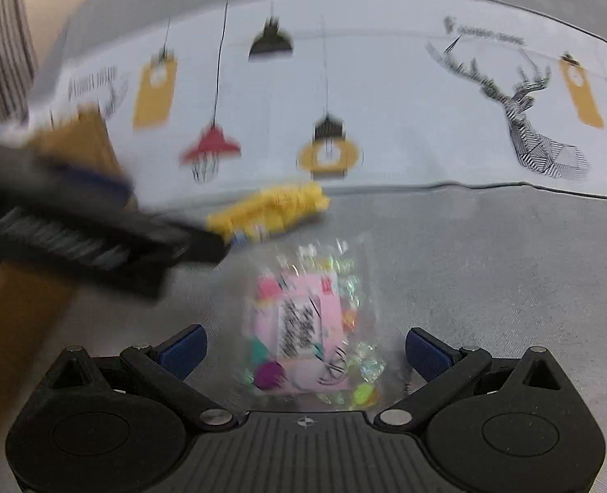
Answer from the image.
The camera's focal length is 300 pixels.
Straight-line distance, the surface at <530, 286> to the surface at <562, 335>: 0.043 meters.
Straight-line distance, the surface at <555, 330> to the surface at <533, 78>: 0.344 meters.
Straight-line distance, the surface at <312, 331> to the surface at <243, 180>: 0.195 meters.
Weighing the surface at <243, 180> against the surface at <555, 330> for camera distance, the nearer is the surface at <555, 330>.
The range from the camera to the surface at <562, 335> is 0.132 meters.
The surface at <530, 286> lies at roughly 0.164 meters from the camera.
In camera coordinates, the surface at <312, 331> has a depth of 0.155 meters.
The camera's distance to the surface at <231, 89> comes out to 0.332 meters.
